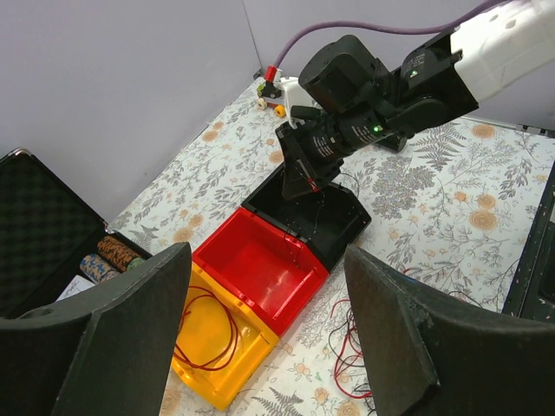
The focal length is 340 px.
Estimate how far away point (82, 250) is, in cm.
64.2
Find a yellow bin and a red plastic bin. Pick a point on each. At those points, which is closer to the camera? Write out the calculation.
Yellow bin: pixel (203, 338), depth: about 52.9 cm
Red plastic bin: pixel (261, 263), depth: about 58.8 cm
Comparison: 52.9 < 58.8
Answer: yellow bin
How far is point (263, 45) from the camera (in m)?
0.915
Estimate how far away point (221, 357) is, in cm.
50.3
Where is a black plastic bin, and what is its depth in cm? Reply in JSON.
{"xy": [328, 218], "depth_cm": 61.3}
